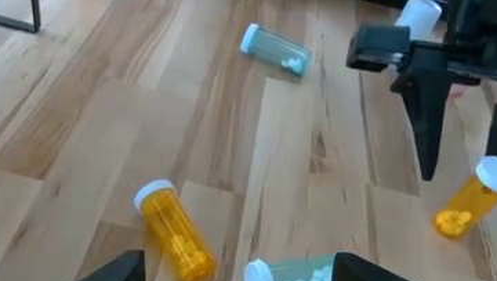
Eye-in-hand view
### Seen from the camera, in which direction would pushing the toppled orange bottle at x=174, y=230 sideways first bring it nearer to the toppled teal bottle at x=289, y=280: left or right?
Options: right | left
right

### Which direction, right or left in the image, do you nudge the toppled teal bottle at x=289, y=280 to move it farther from the toppled orange bottle at x=174, y=230?
Options: left | right
right

### In top-left-origin pixel coordinates, would checking whether the y of the toppled teal bottle at x=289, y=280 exceeds the y of the toppled orange bottle at x=174, y=230 return true?
Options: no | yes
yes

